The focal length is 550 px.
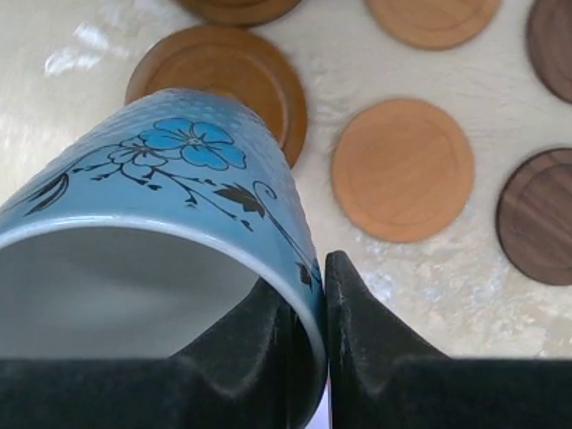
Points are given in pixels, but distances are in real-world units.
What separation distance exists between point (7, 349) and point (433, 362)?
0.129 metres

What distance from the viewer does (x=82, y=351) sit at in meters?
0.153

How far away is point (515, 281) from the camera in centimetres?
35.6

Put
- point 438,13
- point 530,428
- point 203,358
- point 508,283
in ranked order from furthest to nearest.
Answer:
point 508,283 > point 438,13 > point 203,358 > point 530,428

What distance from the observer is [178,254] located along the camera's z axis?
6.67 inches

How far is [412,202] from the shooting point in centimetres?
34.4

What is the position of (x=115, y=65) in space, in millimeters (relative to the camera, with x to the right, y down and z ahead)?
(-103, -91, 338)

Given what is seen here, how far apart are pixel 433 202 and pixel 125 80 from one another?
0.205m

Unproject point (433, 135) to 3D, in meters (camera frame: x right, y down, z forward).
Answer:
(0.093, -0.050, 0.341)

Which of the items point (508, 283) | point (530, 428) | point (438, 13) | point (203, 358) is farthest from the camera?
point (508, 283)

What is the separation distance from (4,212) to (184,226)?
0.123 feet

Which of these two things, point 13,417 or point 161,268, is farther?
point 161,268

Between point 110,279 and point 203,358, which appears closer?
point 203,358

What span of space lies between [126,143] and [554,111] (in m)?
0.312

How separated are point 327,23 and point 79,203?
272 mm

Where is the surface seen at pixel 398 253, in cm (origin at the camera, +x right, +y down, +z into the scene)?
(7.3, 2.5, 35.3)

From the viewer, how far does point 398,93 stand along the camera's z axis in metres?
0.343

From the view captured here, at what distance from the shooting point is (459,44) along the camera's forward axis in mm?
337

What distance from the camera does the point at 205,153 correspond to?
12.4 cm

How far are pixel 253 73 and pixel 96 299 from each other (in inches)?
8.10

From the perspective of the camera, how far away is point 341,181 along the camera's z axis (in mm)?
341

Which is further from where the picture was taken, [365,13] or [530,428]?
[365,13]

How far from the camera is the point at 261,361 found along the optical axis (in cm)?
7.7
